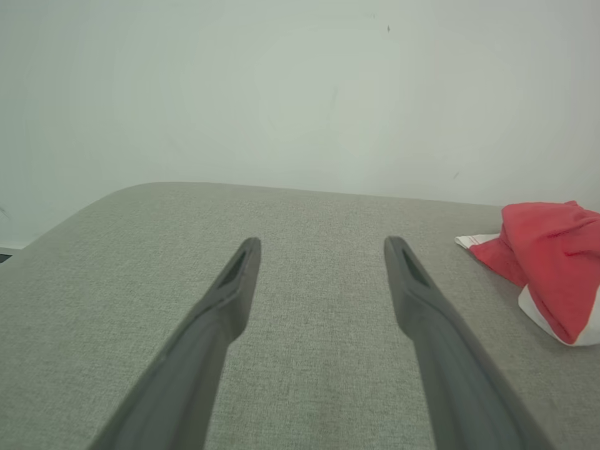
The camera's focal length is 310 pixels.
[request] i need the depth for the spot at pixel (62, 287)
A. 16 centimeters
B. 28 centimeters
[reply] B
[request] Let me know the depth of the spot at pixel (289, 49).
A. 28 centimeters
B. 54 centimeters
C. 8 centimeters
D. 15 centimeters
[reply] B
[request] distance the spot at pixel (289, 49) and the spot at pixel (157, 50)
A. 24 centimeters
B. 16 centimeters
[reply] A
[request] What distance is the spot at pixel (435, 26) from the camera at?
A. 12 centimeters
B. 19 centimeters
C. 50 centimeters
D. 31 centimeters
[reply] C
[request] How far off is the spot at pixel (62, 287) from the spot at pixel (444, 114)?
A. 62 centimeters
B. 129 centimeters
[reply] A
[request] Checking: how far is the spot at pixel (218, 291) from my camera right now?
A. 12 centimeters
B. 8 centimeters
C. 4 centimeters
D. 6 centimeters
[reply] B
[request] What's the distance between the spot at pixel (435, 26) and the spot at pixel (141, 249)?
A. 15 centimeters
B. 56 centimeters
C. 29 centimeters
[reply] B
